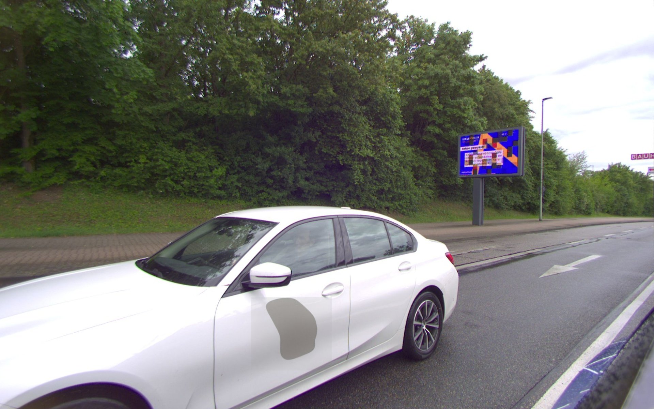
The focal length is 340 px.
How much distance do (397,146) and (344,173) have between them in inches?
181

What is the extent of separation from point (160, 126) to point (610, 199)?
233ft

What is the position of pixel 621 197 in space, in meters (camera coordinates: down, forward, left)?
(-0.57, 60.11, -53.14)

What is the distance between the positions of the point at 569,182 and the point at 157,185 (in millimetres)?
49949

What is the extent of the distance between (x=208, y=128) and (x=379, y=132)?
9633 mm

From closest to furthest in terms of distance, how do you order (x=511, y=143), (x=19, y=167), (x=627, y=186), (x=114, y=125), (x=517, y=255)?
(x=517, y=255), (x=19, y=167), (x=114, y=125), (x=511, y=143), (x=627, y=186)

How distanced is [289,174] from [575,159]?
4644cm

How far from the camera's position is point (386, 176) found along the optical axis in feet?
73.6

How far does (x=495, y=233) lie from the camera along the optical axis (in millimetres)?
15953

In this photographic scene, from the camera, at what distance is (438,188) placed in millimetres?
28120

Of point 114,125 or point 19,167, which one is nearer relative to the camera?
point 19,167

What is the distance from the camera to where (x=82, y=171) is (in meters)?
13.9

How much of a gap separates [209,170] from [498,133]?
55.4 feet

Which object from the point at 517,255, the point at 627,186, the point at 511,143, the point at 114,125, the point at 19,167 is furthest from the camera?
the point at 627,186

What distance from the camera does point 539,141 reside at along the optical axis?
35.5 meters

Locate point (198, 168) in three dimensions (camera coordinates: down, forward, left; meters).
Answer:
(-1.42, 15.73, 5.76)

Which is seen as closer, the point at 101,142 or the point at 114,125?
the point at 101,142

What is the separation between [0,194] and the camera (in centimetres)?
1271

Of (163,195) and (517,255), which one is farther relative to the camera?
(163,195)

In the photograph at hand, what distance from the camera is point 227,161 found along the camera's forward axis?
17.2 meters

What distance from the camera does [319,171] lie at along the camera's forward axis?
827 inches

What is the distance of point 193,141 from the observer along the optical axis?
714 inches

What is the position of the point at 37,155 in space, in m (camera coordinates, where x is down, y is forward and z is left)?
(-1.77, 13.85, 11.65)
